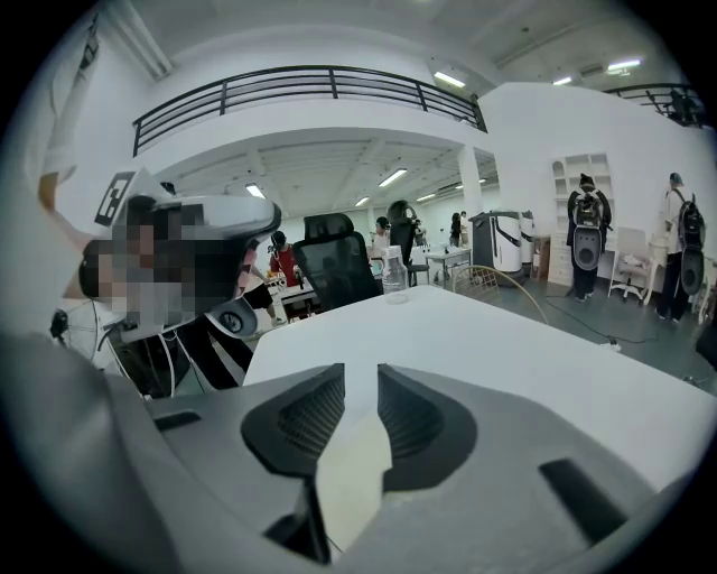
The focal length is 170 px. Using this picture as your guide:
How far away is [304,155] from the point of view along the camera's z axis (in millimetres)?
2514

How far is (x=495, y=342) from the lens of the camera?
9.80 inches

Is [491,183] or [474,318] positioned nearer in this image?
[474,318]

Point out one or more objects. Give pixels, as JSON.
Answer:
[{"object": "cream page", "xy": [356, 477]}]

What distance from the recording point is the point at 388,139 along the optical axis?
6.996 ft

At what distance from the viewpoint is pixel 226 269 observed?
0.438 feet

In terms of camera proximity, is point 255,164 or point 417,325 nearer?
point 417,325

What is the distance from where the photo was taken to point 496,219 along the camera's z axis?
1.886 meters

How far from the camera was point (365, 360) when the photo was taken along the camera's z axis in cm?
29.0

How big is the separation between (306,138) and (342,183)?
2.661 m

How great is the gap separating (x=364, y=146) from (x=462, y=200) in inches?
143.27

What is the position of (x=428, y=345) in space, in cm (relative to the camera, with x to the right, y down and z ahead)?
(13.1, 12.4, 29.3)

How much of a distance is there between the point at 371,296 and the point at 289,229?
5083 millimetres

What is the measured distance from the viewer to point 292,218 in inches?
204.71

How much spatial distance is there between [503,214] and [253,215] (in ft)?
9.250

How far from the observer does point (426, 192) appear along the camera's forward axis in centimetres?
486.5

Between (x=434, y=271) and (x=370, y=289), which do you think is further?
(x=434, y=271)

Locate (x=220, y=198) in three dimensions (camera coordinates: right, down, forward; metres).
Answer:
(-0.125, -0.073, 0.117)
